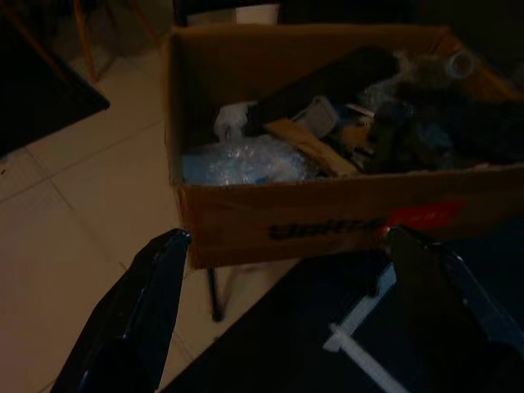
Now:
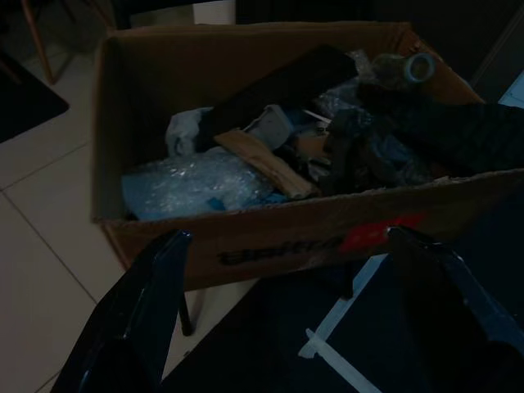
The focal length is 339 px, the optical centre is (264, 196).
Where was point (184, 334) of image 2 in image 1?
[213, 319]
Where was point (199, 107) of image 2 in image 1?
[245, 101]
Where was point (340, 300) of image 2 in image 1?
[365, 297]
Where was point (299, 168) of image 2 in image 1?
[343, 155]
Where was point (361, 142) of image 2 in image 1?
[406, 130]
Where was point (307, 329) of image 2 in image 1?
[332, 323]
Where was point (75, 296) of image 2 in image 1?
[113, 279]
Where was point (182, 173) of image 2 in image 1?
[237, 154]
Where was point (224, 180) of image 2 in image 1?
[276, 161]
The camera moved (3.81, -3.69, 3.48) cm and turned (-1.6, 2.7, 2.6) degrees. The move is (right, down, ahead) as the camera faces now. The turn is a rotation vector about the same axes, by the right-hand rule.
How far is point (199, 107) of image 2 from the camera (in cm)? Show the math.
In image 1: (245, 101)
Lens distortion: small
Without the rotation = (245, 101) rotated by (1.6, -2.7, -2.6) degrees = (224, 92)
Shift in x = 224 − 199 = 25 px
Pixels from centre = 224 − 264 = -40 px
Depth = (focal length × move right − pixels from centre × move ahead) ÷ shift = (339 × 3.81 − (-40) × 3.48) ÷ 25 = (1291.59 − (-139.2)) ÷ 25 = 1430.79 ÷ 25 = 57.2 cm
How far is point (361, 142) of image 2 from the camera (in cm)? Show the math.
In image 1: (406, 130)
Lens distortion: small
Without the rotation = (406, 130) rotated by (1.6, -2.7, -2.6) degrees = (385, 115)
Shift in y = 115 − 142 = -27 px
Pixels from centre = 115 − 196 = -81 px
Depth = (focal length × move down − pixels from centre × move ahead) ÷ shift = (339 × (-3.69) − (-81) × 3.48) ÷ (-27) = (-1250.91 − (-281.88)) ÷ (-27) = -969.03 ÷ (-27) = 35.9 cm
